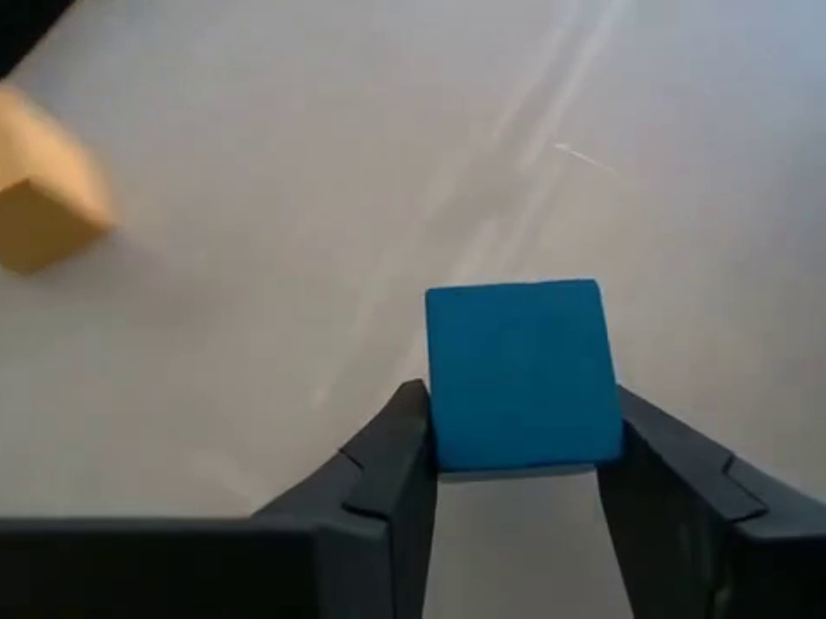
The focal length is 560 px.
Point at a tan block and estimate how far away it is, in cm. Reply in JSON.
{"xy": [0, 189], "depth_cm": 12.9}
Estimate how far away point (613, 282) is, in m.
0.153
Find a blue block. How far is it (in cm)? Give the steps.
Pixel: (523, 389)
Opposite edges: (430, 381), (614, 370)
Size in pixels = sqrt((614 - 430)**2 + (381 - 370)**2) = 184 px
True size ~ 3.0 cm
Depth = focal length * true size / size in pixels = 560 * 3.0 / 184 = 9.1 cm
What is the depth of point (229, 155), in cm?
16.8
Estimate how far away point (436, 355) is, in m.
0.094
